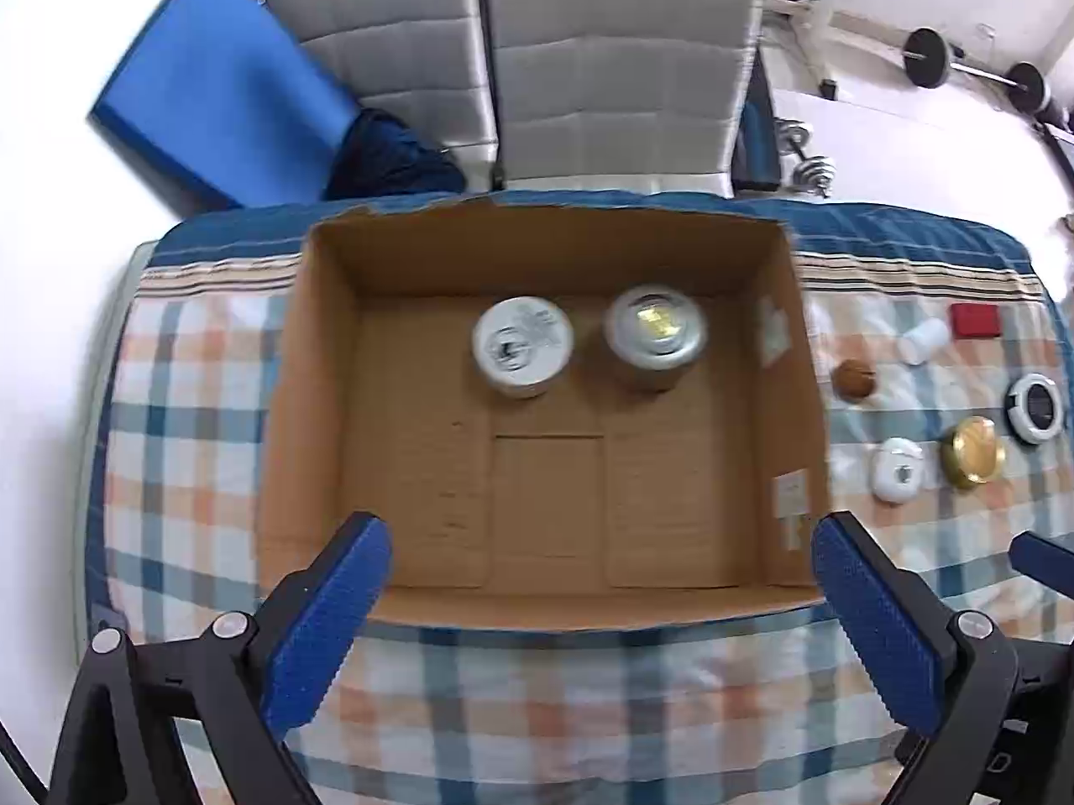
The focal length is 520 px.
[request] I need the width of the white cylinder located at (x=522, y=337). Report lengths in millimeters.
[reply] 70
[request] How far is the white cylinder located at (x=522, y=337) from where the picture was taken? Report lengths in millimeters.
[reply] 364
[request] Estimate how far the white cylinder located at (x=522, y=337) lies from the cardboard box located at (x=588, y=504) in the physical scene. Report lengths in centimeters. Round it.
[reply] 13
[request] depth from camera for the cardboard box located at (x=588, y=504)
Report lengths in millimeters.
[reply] 365
